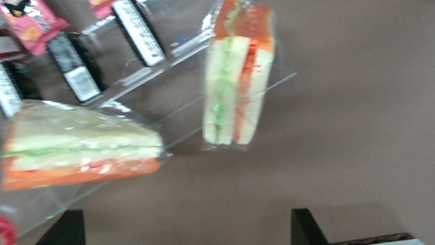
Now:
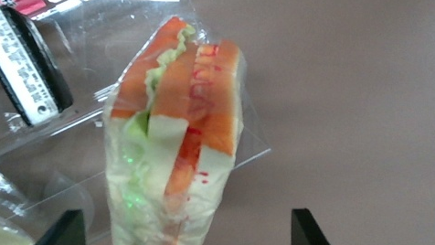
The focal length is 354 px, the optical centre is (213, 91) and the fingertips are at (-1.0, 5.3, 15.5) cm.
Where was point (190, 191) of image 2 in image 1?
[252, 77]
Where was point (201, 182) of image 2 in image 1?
[257, 71]
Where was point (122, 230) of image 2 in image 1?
[212, 116]
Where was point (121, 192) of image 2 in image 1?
[214, 85]
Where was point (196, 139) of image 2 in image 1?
[256, 48]
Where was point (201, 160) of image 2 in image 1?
[257, 58]
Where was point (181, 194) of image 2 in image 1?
[247, 78]
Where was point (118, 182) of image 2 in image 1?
[213, 78]
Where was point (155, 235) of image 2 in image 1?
[231, 115]
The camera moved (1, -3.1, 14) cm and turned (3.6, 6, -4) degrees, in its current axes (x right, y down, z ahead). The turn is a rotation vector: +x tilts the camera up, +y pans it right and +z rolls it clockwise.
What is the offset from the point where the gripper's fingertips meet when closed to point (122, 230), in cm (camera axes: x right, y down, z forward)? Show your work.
In image 1: (212, 116)
Lens distortion: small
Without the rotation = (212, 116) rotated by (-3.6, -6, 4) degrees = (172, 137)
Parallax in y = 137 - 230 = -93 px
Pixels from centre = 137 - 91 = 46 px
Depth = (focal length · move down - pixels from centre · move ahead) / parallax = (354 · (-3.1) - 46 · 14) / (-93) = (-1097.4 - 644) / (-93) = -1741.4 / (-93) = 18.7 cm
Right of the camera = (x - centre x) · depth / focal length = (122 - 213) · 18.7 / 354 = -4.8 cm
Down from the camera = (y - centre y) · depth / focal length = (230 - 91) · 18.7 / 354 = 7.3 cm
From the fingertips = (right, down, depth) - fingertips = (-4.8, 7.3, 18.7) - (-1.0, 5.3, 15.5) = (-3.8, 2.0, 3.2) cm
If I closed now, would that point be between the fingertips? no
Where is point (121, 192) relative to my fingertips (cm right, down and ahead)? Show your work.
In image 1: (214, 85)
Lens distortion: small
Without the rotation = (214, 85) rotated by (-3.6, -6, 4) degrees = (176, 106)
Parallax in y = 106 - 192 = -86 px
Pixels from centre = 106 - 91 = 15 px
Depth = (focal length · move down - pixels from centre · move ahead) / parallax = (354 · (-3.1) - 15 · 14) / (-86) = (-1097.4 - 210) / (-86) = -1307.4 / (-86) = 15.2 cm
Right of the camera = (x - centre x) · depth / focal length = (121 - 213) · 15.2 / 354 = -4.0 cm
Down from the camera = (y - centre y) · depth / focal length = (192 - 91) · 15.2 / 354 = 4.3 cm
From the fingertips = (right, down, depth) - fingertips = (-4.0, 4.3, 15.2) - (-1.0, 5.3, 15.5) = (-3.0, -1.0, -0.3) cm
If I closed now, would that point be between the fingertips? maybe
